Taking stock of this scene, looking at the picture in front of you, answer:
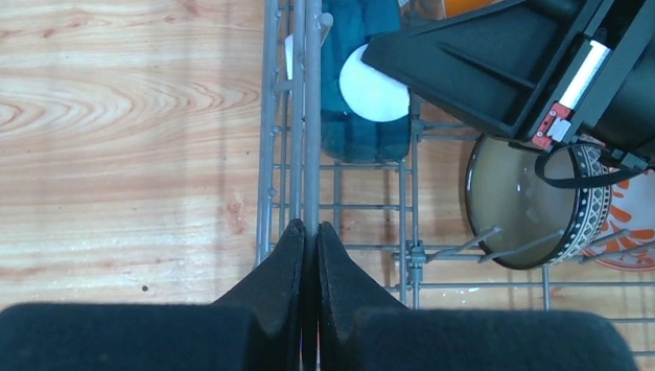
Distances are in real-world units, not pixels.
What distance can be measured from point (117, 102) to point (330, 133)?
0.685ft

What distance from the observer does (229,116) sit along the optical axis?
1.210 feet

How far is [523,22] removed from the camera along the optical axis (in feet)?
0.68

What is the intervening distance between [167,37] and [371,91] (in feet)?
0.73

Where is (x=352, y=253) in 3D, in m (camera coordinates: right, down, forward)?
(0.020, 0.055, 0.374)

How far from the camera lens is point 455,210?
1.291 ft

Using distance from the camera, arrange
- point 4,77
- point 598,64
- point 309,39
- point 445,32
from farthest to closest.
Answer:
point 4,77, point 445,32, point 598,64, point 309,39

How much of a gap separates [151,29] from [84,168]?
0.415 ft

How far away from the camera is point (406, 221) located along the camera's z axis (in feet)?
1.26

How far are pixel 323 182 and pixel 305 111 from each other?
9.43 inches

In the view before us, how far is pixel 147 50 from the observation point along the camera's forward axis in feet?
1.19

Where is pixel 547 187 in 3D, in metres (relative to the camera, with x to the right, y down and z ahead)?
(0.148, 0.001, 0.306)

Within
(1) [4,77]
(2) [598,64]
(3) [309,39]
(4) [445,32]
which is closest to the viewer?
(3) [309,39]

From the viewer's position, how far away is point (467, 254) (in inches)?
15.29

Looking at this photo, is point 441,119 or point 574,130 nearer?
point 574,130

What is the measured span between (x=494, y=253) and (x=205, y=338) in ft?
1.17

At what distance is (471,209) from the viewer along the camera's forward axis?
37.0cm

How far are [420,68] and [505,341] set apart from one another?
0.653 feet

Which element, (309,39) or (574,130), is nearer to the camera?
(309,39)

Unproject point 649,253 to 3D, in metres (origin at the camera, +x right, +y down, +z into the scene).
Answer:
(0.230, 0.048, 0.329)

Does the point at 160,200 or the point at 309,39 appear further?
the point at 160,200

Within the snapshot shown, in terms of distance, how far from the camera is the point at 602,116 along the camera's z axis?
0.21 m

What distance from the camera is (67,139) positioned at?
1.130 feet
